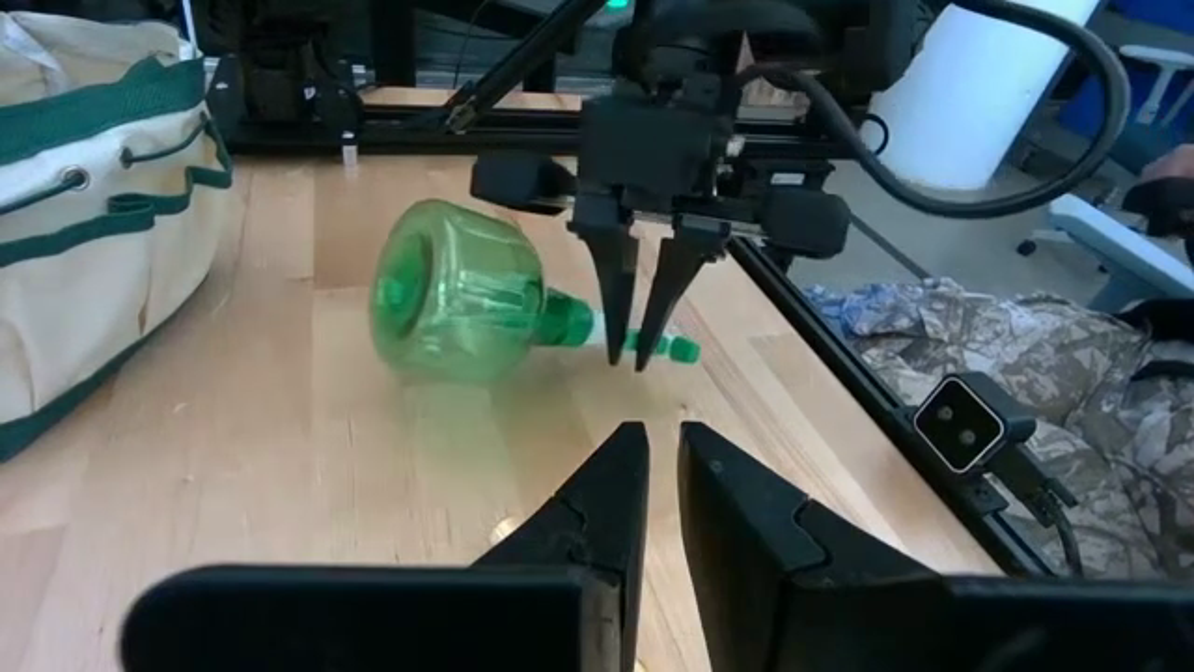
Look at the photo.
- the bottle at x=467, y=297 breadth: 7.9 cm
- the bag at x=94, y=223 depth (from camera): 25.5 cm
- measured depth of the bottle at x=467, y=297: 27.7 cm
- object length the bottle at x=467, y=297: 12.6 cm
